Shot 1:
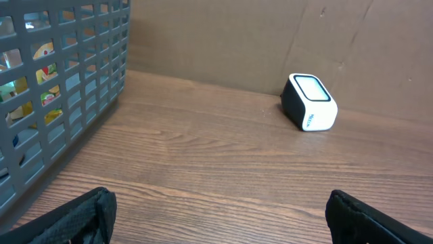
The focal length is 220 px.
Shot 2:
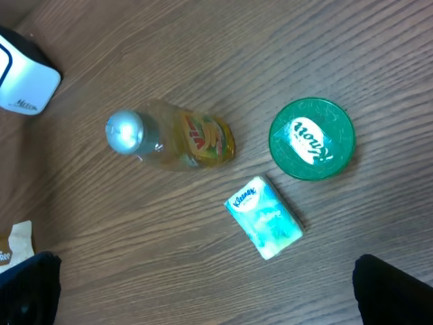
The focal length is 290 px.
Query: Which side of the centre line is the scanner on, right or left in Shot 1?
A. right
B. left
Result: A
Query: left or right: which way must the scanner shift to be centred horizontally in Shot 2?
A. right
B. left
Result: A
